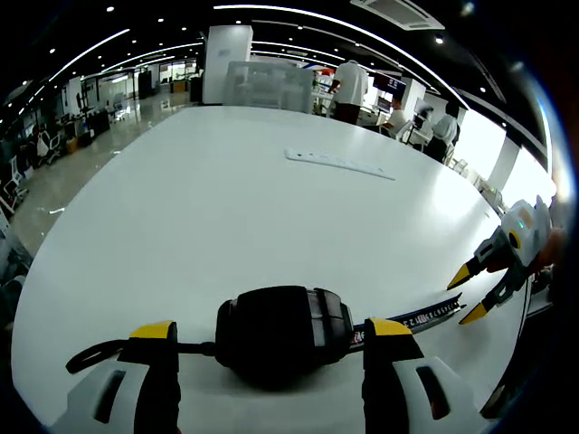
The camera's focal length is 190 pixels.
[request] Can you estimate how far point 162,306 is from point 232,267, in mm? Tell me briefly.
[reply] The 3D distance between point 232,267 and point 162,306 comes to 79 millimeters.
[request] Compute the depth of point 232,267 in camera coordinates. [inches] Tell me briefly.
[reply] Point 232,267 lies at roughly 7.2 inches from the camera.
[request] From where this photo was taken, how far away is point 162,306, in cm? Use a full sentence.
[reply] From where the picture was taken, point 162,306 is about 14.1 centimeters away.
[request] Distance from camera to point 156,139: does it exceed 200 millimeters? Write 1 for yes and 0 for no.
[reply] 1
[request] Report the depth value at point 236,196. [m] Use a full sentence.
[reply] Seen from the camera, point 236,196 lies at a depth of 0.259 meters.
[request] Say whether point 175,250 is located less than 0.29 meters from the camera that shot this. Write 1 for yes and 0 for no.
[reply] 1
